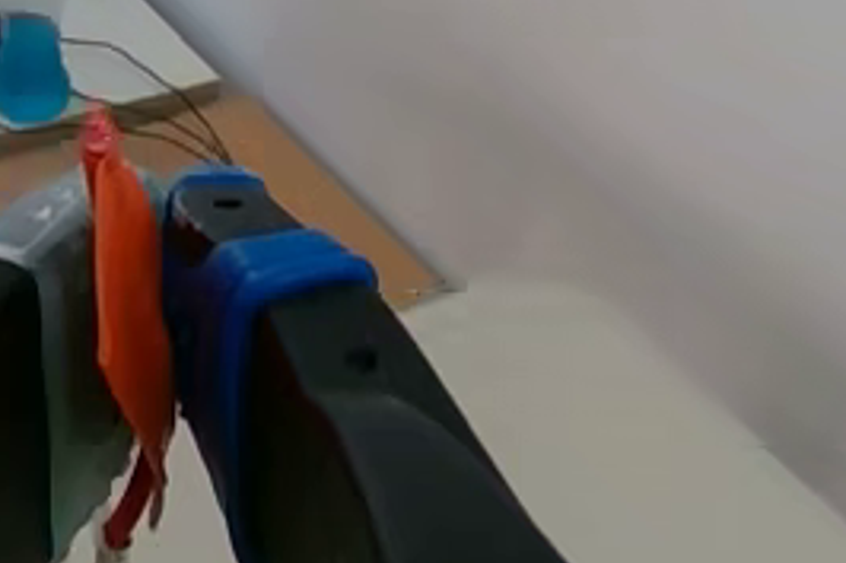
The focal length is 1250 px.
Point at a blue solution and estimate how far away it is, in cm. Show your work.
Pixel: (27, 87)
Edges: (30, 17), (30, 125)
Size in pixels = 125 − 17 = 108 px
Physical size ≈ 9.3 cm
Distance = focal length × physical size / size in pixels = 1250 × 9.3 / 108 = 107.6 cm
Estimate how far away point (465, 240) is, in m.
0.96
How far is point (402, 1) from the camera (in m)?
0.95
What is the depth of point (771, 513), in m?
0.56
